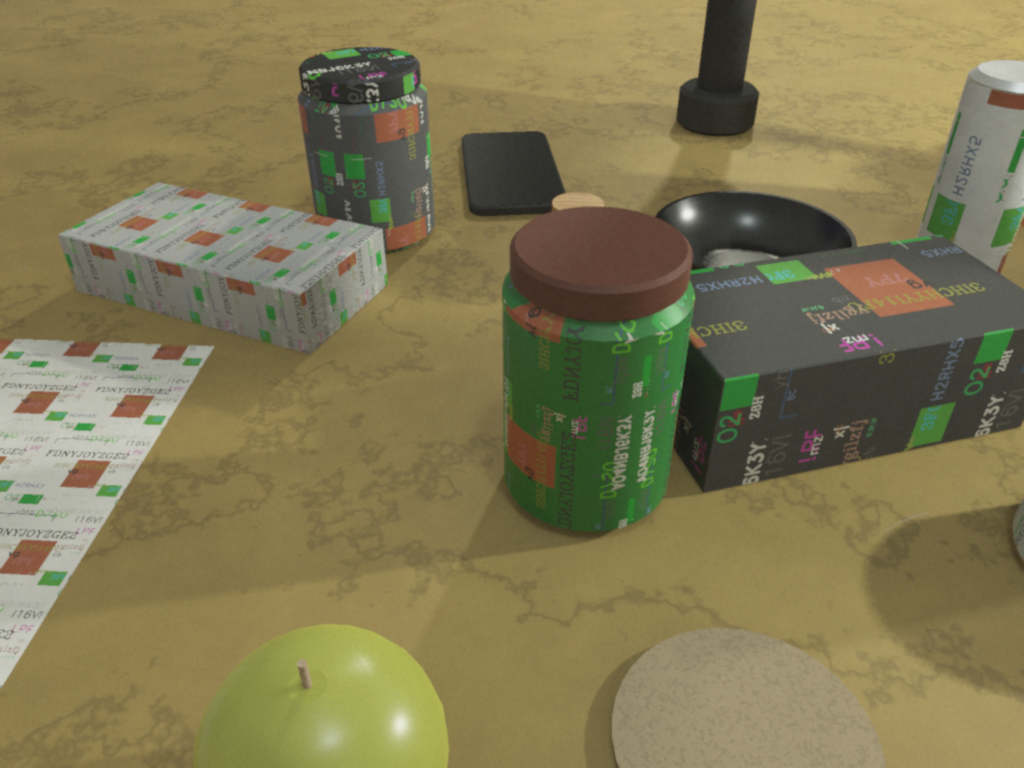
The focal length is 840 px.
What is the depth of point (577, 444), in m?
0.336
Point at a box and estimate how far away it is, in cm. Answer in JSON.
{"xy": [846, 359], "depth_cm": 36.5}
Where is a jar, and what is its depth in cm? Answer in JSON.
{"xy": [369, 141], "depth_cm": 52.7}
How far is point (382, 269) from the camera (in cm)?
53.6
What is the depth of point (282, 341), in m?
0.486
